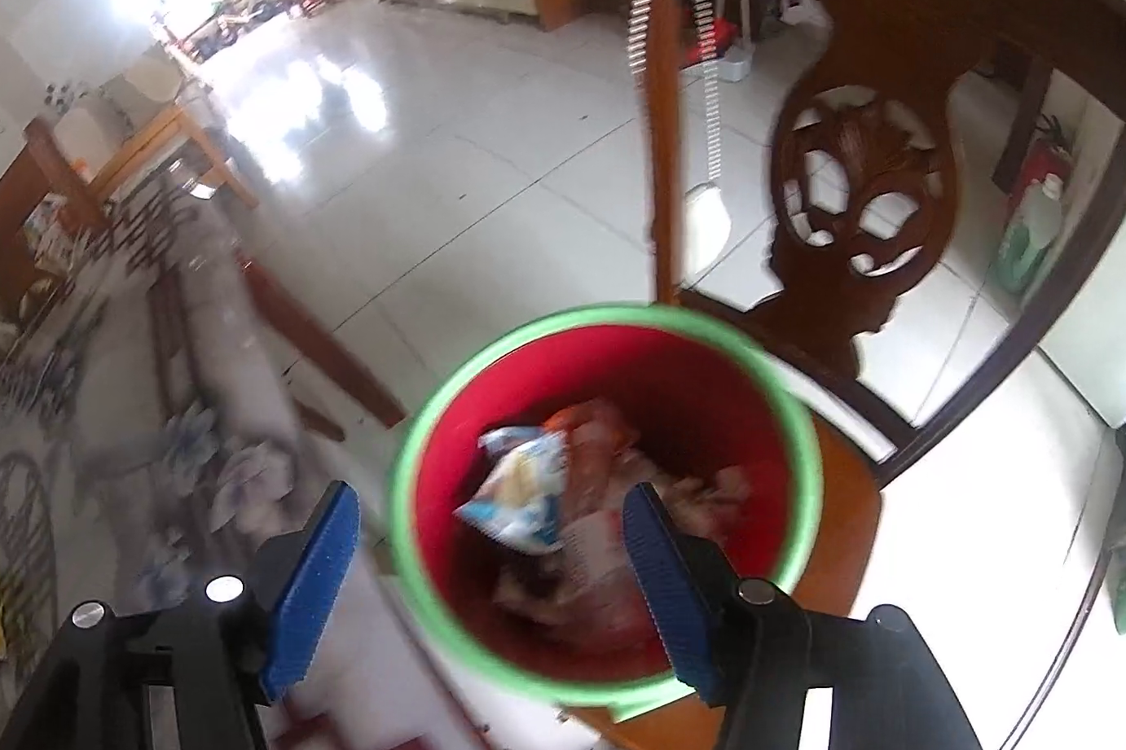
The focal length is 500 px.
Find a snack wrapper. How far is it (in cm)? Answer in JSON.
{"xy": [521, 489], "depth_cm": 34.1}
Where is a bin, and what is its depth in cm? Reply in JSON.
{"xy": [795, 519], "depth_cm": 22.1}
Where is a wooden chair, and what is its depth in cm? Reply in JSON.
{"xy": [857, 160], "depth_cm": 26.6}
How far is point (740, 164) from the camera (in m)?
1.23
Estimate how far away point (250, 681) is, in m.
0.06
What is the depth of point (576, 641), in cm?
30.8
